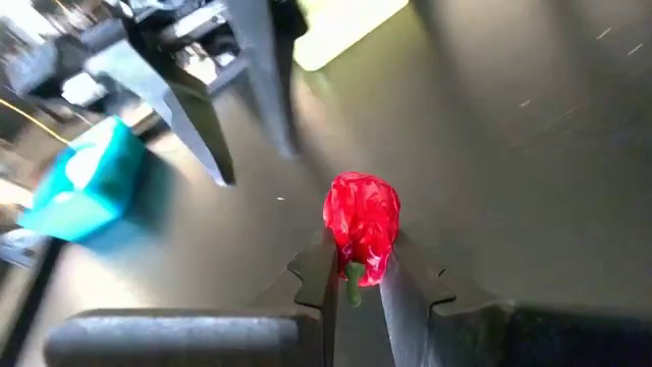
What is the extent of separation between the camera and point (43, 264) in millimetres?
457

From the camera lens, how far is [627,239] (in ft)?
0.531

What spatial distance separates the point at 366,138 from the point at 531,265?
17.0cm

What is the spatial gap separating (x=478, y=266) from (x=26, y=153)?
197.89 inches

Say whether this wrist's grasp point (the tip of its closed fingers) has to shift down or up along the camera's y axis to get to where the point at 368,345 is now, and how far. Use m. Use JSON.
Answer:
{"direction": "down", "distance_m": 0.073}

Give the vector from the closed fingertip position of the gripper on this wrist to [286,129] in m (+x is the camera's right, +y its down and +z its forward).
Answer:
(-0.029, -0.045, 0.043)

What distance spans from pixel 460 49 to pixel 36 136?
5.063 metres

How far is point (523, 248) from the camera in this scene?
182mm

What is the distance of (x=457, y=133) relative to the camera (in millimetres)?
255

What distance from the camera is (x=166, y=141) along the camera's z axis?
1.734 ft

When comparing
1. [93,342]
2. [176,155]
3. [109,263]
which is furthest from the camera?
[176,155]

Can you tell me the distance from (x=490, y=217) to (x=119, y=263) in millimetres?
385

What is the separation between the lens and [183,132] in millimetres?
154

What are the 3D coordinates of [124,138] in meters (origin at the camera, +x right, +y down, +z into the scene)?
(-0.322, -0.076, 0.518)

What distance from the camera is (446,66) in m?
0.309

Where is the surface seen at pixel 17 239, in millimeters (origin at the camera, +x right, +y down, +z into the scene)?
(-464, 79, 488)

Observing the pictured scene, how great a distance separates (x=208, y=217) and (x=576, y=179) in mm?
312

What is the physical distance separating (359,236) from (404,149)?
0.629 feet

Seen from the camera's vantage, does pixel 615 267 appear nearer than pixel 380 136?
Yes

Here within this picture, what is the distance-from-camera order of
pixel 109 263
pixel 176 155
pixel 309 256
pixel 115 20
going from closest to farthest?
pixel 309 256
pixel 115 20
pixel 109 263
pixel 176 155

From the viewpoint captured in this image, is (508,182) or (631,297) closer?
(631,297)

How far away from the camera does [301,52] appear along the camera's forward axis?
1.370 ft

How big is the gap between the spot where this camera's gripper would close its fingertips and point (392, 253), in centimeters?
2.4

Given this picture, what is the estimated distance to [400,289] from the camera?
0.251 feet

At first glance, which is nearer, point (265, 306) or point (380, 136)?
point (265, 306)

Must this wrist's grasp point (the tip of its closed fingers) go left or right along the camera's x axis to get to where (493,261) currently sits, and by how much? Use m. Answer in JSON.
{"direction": "right", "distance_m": 0.083}

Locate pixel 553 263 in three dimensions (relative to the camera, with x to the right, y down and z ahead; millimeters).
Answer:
(118, 40, 170)
